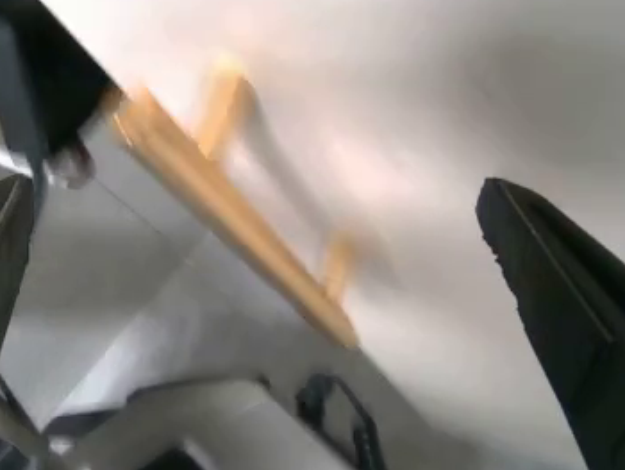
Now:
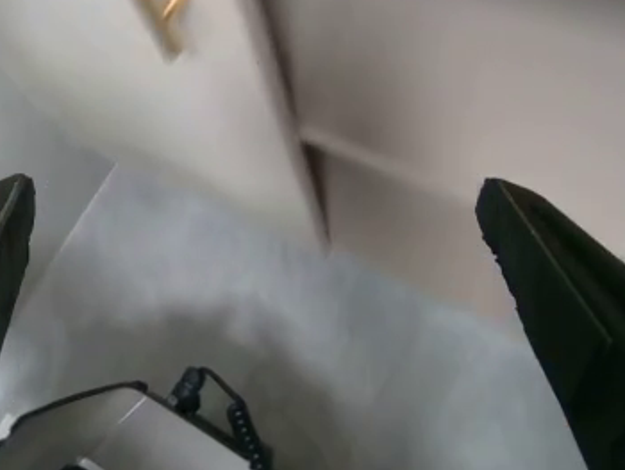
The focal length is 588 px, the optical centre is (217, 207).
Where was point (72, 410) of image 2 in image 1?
[188, 390]
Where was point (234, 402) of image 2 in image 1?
[363, 424]
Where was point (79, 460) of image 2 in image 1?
[186, 444]
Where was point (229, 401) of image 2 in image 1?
[358, 421]
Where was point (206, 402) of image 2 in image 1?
[332, 418]
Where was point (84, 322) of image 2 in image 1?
[219, 308]
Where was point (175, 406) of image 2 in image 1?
[297, 411]
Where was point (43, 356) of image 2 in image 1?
[174, 335]
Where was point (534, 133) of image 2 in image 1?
out of view
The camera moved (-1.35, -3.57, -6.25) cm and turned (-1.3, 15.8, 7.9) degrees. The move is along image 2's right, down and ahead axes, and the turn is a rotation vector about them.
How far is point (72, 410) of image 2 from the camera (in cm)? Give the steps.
In image 1: (188, 390)
Lens distortion: small
With the camera's turn undone = (188, 390) rotated by (1.3, -15.8, -7.9) degrees = (47, 398)
Parallax in x = 47 - 72 = -25 px
Pixels from centre = 47 - 217 = -170 px
Depth = (focal length × move right - pixels from centre × move ahead) / parallax = (588 × (-1.35) - (-170) × (-6.25)) / (-25) = (-793.8 - 1062.5) / (-25) = -1856.3 / (-25) = 74.3 cm
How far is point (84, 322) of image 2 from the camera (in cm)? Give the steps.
In image 1: (219, 308)
Lens distortion: small
With the camera's turn undone = (219, 308) rotated by (1.3, -15.8, -7.9) degrees = (67, 308)
Parallax in x = 67 - 84 = -17 px
Pixels from centre = 67 - 217 = -150 px
Depth = (focal length × move right - pixels from centre × move ahead) / parallax = (588 × (-1.35) - (-150) × (-6.25)) / (-17) = (-793.8 - 937.5) / (-17) = -1731.3 / (-17) = 101.8 cm
